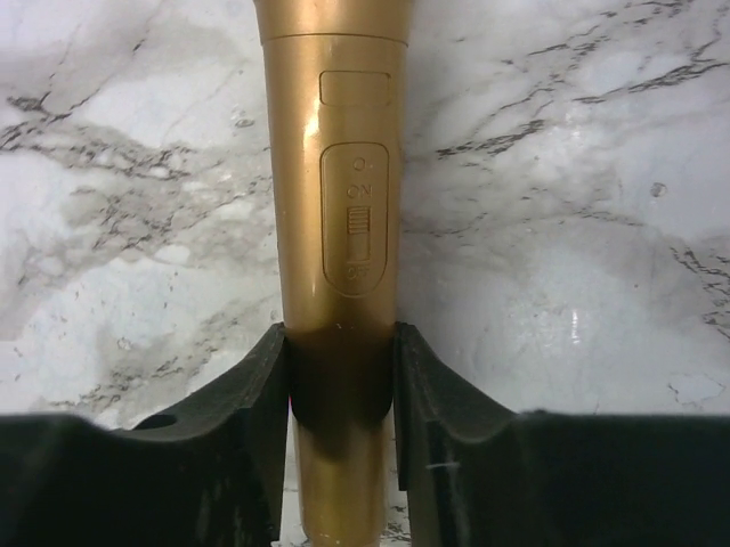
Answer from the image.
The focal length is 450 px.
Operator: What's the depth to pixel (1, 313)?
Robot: Estimated at 18.3 centimetres.
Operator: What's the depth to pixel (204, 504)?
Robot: Estimated at 6.0 centimetres.
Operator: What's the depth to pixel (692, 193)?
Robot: Estimated at 12.4 centimetres.
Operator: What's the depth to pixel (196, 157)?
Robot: Estimated at 14.8 centimetres.
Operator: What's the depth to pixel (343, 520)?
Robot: Estimated at 14.3 centimetres.
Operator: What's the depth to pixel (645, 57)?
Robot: Estimated at 11.7 centimetres.
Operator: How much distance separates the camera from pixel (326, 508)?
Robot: Estimated at 14.2 centimetres.
